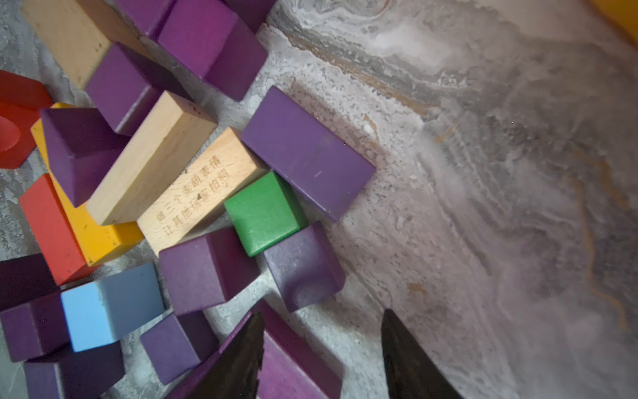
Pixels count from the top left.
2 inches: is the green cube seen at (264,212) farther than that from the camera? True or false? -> true
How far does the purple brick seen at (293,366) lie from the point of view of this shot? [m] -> About 0.107 meters from the camera.
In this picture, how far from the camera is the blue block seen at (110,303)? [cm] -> About 11.4 centimeters from the camera.
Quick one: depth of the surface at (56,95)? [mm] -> 155 millimeters, roughly.
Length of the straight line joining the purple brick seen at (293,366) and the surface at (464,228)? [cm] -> ~10.0 centimeters
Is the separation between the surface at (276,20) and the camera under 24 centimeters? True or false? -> true
